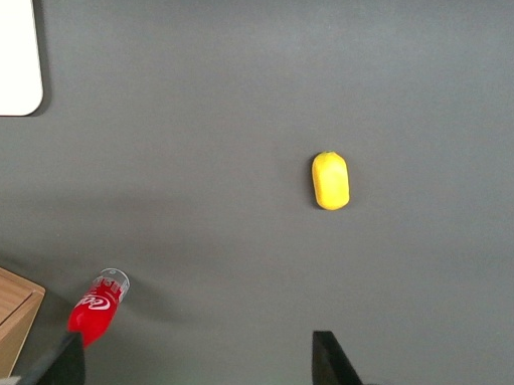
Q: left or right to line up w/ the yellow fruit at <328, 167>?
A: right
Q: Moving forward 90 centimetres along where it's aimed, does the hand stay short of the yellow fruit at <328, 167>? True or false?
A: false
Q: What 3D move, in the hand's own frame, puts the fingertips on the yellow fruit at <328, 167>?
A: 15.4 centimetres right, 5.7 centimetres up and 36.9 centimetres forward
